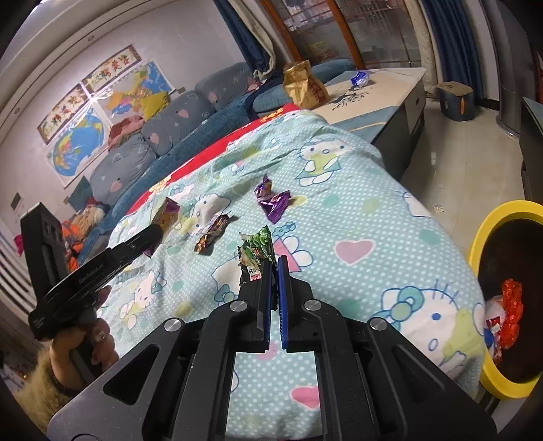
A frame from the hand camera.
What's the camera depth reading for point <261, 145> (cm)? -> 44.1 centimeters, roughly.
Work out how far point <257, 263> is from point <131, 155>. [cm] -> It's about 261.0 centimeters.
Length of the straight line joining point <224, 313> and point <241, 392> (cm)? -> Estimated: 12.5 centimeters.
whats closer to the camera point <249, 132> or point <388, 164> -> Point <249, 132> is closer.
How far from the camera would you say point <224, 313> is (cm)? -> Around 7.3 centimeters.
